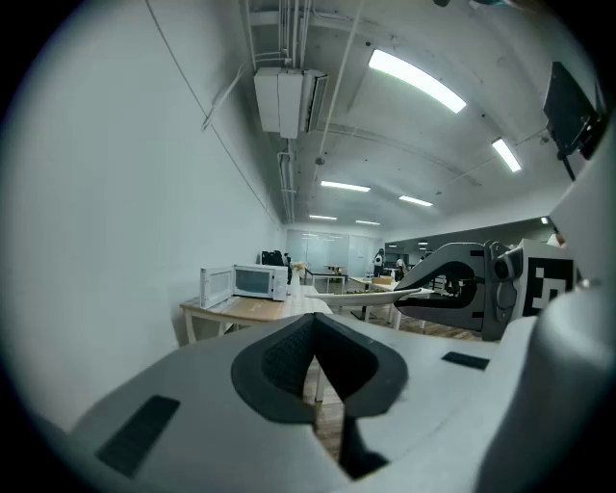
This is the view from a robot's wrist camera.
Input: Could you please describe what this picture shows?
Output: A fisheye view from a robot's gripper shows a bright room with a white microwave on a wooden table, another robotic gripper holding a pale, flat object on the right, and more tables in the background.
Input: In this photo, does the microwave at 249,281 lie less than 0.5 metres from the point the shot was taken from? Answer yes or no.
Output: no
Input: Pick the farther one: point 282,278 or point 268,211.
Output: Point 268,211 sits farther back.
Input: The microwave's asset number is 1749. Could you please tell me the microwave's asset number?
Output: It is 1749.
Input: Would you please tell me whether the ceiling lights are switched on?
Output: Yes, they are on.
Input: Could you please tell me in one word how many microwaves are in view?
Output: One
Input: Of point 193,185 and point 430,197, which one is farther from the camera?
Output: Looks like point 430,197.
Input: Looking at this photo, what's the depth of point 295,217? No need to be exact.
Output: The camera is 5.7 metres from point 295,217.
